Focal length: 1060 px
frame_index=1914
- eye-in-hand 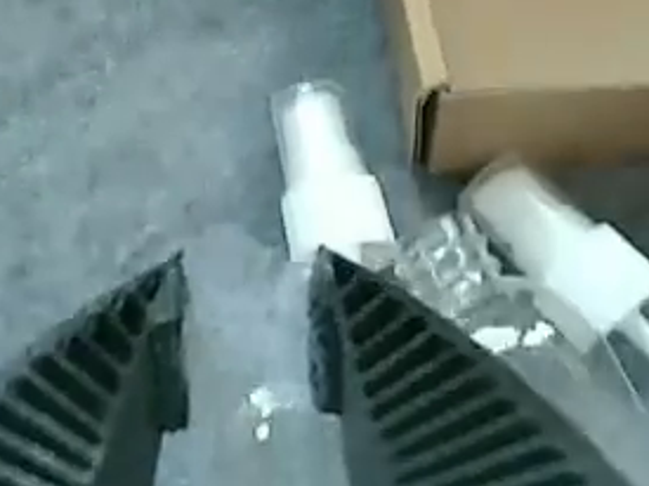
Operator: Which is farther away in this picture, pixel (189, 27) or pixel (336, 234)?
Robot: Pixel (189, 27).
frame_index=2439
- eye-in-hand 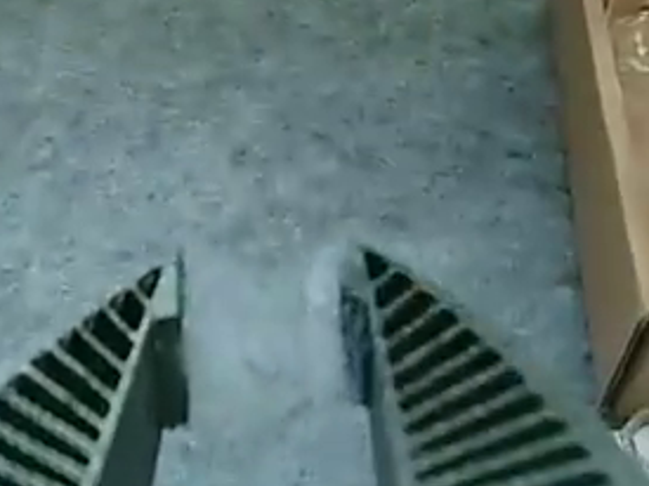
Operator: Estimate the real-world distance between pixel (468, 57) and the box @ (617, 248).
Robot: Roughly 10.5 centimetres.
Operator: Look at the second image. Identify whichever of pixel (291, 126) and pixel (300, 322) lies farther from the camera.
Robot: Pixel (291, 126).
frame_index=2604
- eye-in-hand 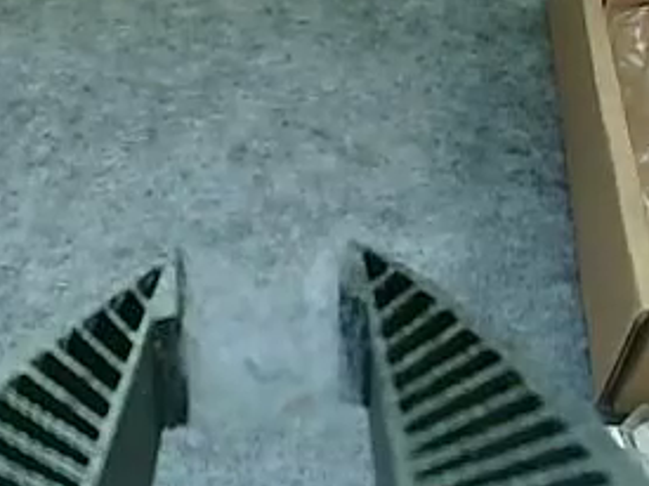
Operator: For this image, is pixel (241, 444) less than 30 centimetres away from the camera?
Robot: Yes.
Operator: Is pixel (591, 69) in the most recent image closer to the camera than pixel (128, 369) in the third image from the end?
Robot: No.
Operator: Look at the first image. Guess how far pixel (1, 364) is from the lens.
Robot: Roughly 23.2 centimetres.
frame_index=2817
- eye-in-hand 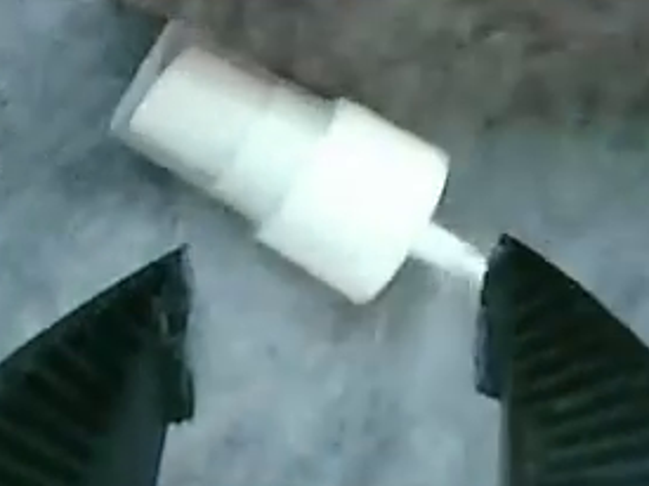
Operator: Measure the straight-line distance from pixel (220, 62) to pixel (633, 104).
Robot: Roughly 6.2 centimetres.
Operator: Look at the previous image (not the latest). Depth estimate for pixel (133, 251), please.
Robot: Roughly 27.7 centimetres.
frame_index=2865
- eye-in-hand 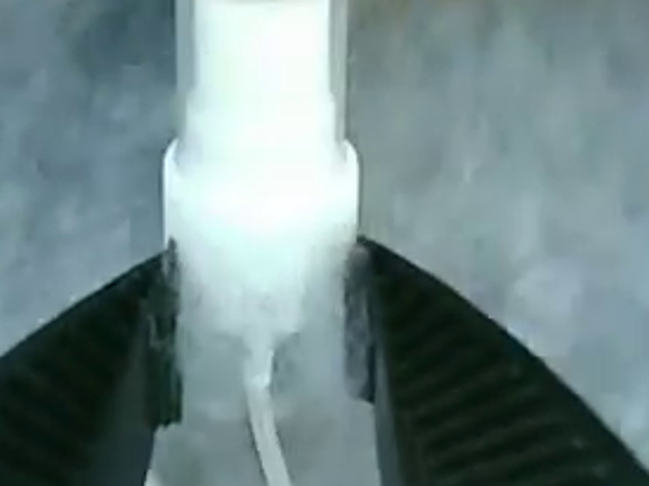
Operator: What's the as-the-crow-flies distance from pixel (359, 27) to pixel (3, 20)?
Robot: Roughly 4.1 centimetres.
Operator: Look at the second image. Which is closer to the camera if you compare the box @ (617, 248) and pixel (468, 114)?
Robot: The box @ (617, 248).
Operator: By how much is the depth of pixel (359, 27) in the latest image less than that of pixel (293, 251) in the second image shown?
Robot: 16.1 centimetres.
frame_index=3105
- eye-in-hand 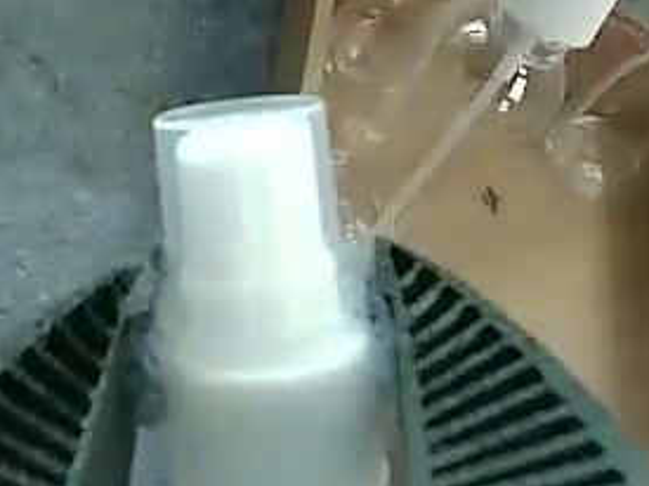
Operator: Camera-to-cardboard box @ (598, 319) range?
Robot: Roughly 34.4 centimetres.
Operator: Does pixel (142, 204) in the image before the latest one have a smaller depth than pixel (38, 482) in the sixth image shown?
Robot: No.
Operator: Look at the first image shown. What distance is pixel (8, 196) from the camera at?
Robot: Roughly 24.5 centimetres.
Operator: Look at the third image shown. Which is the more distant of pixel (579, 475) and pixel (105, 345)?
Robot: Pixel (105, 345).
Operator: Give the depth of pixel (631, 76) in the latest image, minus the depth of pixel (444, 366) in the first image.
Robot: 25.4 centimetres.
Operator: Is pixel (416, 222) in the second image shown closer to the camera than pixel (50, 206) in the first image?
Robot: No.
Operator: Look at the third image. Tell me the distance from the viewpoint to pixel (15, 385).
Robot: Roughly 10.8 centimetres.
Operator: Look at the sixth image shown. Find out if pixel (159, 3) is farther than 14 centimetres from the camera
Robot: Yes.
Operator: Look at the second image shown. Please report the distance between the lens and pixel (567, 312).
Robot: Roughly 27.5 centimetres.
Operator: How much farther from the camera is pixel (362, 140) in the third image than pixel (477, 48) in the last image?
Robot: 6.4 centimetres.
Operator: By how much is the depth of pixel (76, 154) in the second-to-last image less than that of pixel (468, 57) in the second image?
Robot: 20.6 centimetres.
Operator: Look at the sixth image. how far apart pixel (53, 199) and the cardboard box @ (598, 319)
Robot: Roughly 17.3 centimetres.
